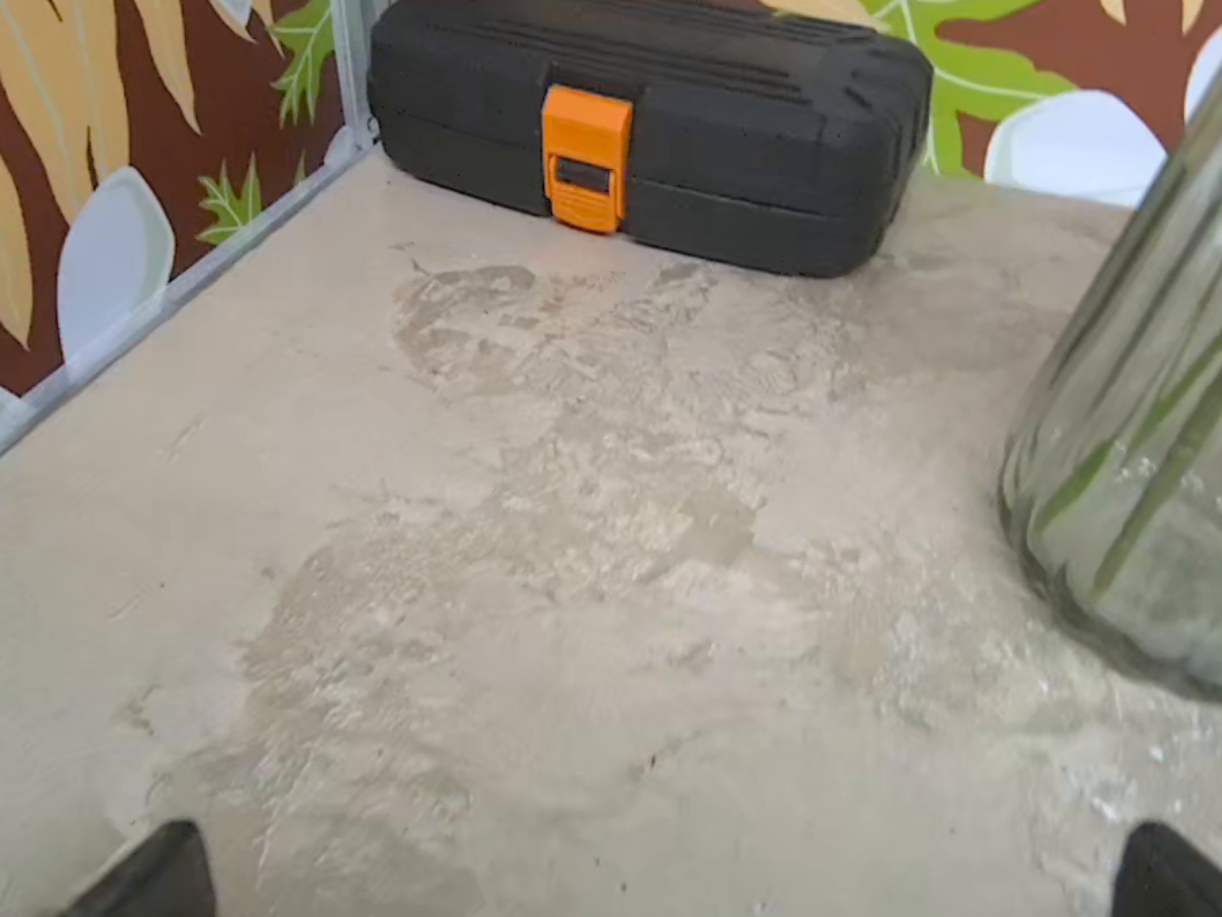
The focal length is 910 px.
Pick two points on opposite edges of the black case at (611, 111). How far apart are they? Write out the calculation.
Real size ≈ 23.7 cm
Opposite edges: (371, 67), (911, 166)
Size in pixels = sqrt((911 - 371)^2 + (166 - 67)^2) = 549 px
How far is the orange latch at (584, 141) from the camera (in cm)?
36.3
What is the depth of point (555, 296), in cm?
35.9
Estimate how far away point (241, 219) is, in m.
0.47
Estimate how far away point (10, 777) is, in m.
0.20
